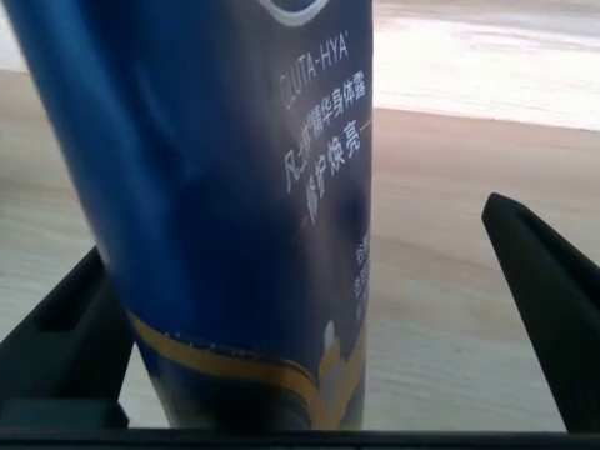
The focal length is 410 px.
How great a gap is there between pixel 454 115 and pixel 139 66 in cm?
42.0

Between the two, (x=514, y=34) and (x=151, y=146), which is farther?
(x=514, y=34)

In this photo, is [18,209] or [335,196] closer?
[335,196]

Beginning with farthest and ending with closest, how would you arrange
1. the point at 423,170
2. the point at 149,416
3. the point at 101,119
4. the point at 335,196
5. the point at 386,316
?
the point at 423,170, the point at 386,316, the point at 149,416, the point at 335,196, the point at 101,119

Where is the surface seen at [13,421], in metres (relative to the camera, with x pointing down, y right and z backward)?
(0.029, -0.042, -0.059)

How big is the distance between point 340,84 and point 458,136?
0.33 meters

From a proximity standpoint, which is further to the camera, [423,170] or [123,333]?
[423,170]

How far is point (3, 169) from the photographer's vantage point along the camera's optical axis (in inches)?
12.48

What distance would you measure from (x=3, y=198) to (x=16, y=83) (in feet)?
0.89

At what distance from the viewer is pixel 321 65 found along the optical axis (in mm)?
67

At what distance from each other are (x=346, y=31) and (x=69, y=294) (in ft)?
0.24

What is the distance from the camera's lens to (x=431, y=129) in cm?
38.5

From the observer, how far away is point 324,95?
68 mm

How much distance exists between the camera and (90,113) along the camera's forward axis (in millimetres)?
38

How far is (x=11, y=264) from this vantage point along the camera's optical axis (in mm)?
230

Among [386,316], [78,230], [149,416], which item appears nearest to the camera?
[149,416]

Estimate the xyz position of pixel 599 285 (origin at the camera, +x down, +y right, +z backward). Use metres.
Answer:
(0.012, 0.061, -0.083)

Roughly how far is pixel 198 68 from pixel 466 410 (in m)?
0.18

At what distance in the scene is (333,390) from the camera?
8.3cm

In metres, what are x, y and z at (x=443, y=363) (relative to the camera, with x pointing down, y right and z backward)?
(0.063, 0.065, -0.186)

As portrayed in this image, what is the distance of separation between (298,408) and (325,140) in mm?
46

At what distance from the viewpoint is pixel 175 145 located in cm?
4.1

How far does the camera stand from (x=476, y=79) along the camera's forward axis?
38.4cm
